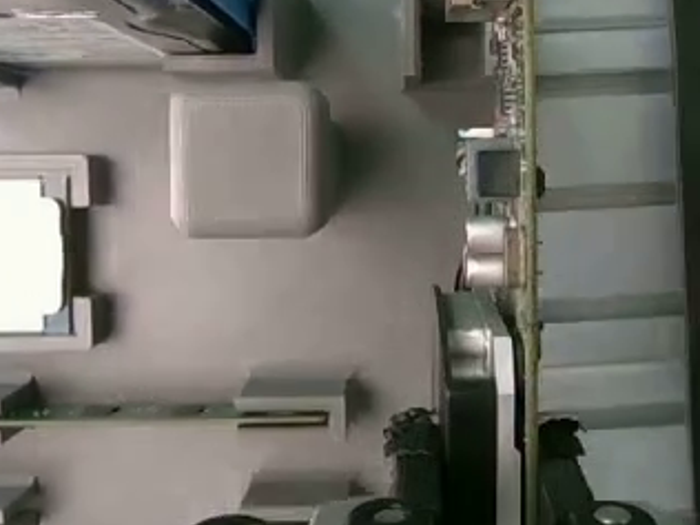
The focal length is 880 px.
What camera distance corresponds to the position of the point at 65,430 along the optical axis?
1.041 ft

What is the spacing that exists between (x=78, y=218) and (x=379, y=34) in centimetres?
12.1

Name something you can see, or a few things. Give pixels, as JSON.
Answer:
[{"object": "gpu", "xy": [503, 127]}]

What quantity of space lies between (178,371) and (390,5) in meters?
0.146

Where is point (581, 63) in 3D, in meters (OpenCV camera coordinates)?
(0.081, -0.070, 0.296)

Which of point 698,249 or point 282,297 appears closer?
point 698,249

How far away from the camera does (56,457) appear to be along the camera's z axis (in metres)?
0.318

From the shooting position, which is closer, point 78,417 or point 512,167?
point 512,167

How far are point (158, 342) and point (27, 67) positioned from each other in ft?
0.335

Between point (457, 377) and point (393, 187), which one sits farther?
point (393, 187)

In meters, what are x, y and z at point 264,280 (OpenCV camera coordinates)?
(-0.029, 0.006, 0.308)

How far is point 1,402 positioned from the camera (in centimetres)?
29.4

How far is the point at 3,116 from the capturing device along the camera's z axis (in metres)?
0.307

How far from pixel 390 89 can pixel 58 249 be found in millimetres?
122

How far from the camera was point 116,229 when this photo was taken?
0.309 metres

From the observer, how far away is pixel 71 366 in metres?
0.315

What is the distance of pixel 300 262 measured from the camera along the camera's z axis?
1.004 feet

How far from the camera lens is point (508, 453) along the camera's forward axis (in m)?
0.135
